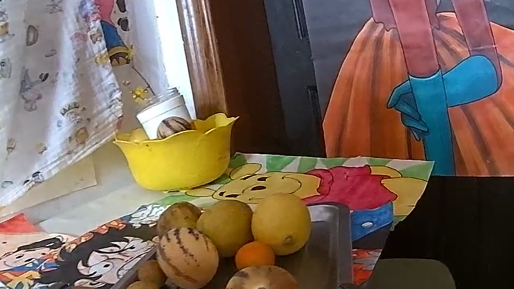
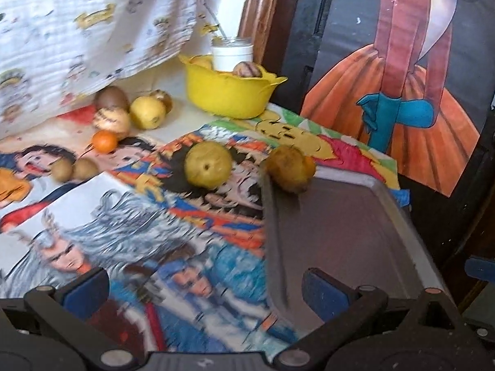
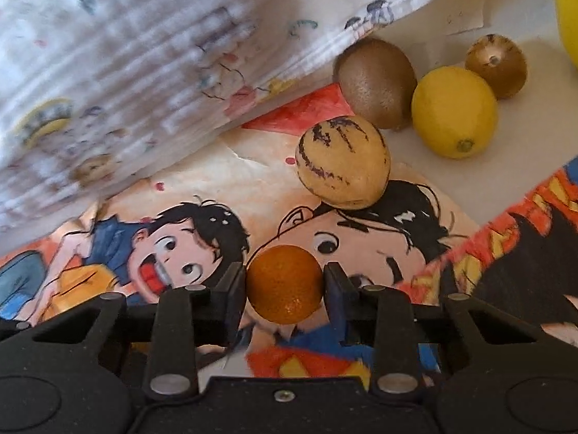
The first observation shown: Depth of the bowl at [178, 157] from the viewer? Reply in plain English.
I'd say 596 mm.

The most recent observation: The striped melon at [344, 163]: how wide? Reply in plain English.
Roughly 51 mm.

